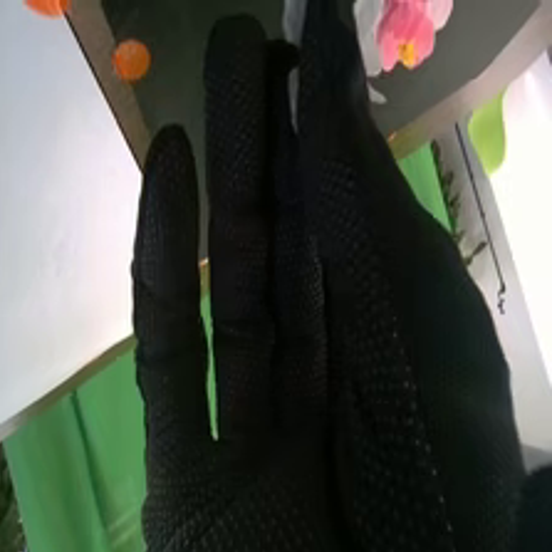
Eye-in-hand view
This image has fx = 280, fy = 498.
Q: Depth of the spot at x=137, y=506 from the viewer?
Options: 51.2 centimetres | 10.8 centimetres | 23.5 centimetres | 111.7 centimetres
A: 111.7 centimetres
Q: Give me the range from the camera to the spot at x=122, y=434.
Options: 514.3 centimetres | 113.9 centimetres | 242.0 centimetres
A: 113.9 centimetres
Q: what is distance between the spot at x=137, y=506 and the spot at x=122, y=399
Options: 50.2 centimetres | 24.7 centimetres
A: 24.7 centimetres
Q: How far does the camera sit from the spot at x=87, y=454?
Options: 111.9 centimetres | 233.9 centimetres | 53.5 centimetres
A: 111.9 centimetres
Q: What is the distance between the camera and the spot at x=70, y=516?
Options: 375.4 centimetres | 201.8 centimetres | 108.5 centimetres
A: 108.5 centimetres
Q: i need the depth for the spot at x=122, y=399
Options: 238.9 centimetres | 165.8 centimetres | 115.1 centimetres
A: 115.1 centimetres
